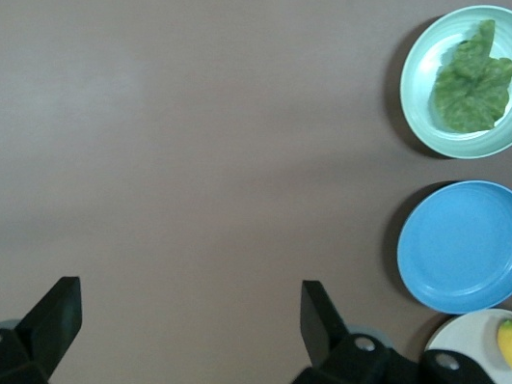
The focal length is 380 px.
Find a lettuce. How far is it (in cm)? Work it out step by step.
Position in the image: (473, 84)
Endpoints: (460, 132), (492, 21)
Apparent size = sqrt((492 - 460)**2 + (132 - 21)**2) = 116 px
True size ~ 14.6 cm
Distance = focal length * true size / apparent size = 380 * 14.6 / 116 = 47.8 cm
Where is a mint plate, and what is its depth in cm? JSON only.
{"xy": [417, 80], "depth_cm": 50.2}
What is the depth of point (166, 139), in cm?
51.8
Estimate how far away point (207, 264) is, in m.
0.545
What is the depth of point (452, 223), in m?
0.532
